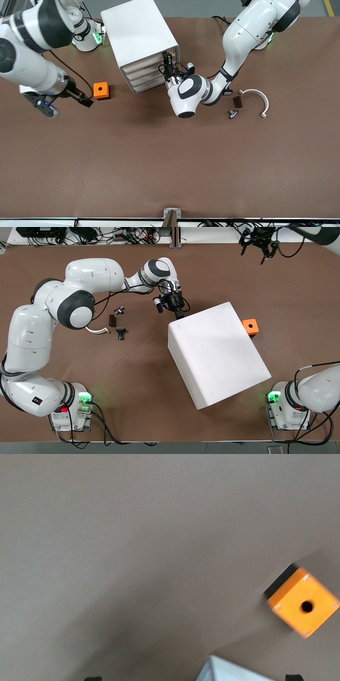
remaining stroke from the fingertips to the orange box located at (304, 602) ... 12.0in
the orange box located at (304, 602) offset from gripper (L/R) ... Right by 5.9in
